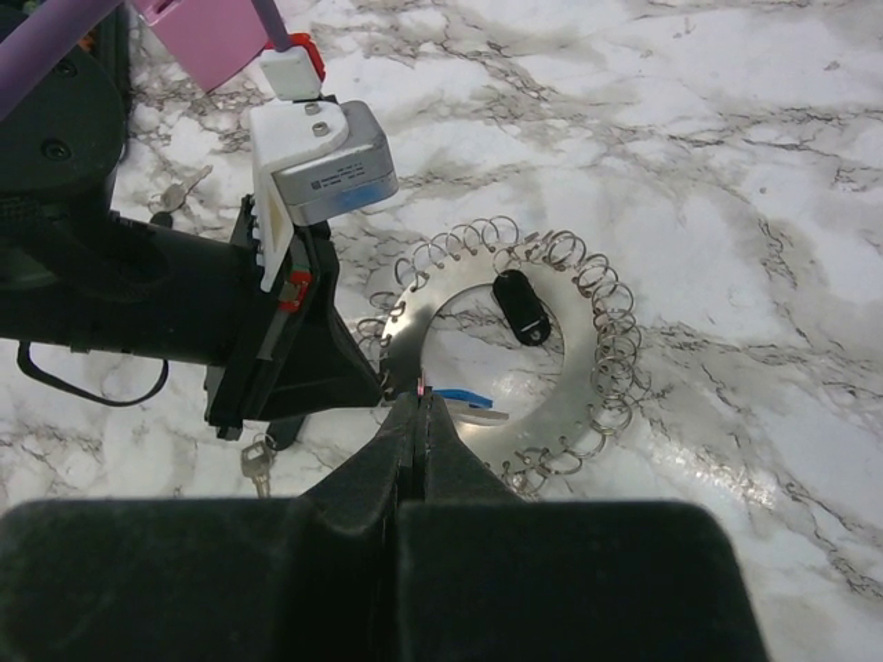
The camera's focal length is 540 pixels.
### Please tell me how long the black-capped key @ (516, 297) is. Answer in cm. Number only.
4.8

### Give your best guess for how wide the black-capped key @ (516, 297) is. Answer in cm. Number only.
2.3

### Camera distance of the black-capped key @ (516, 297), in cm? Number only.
32.1

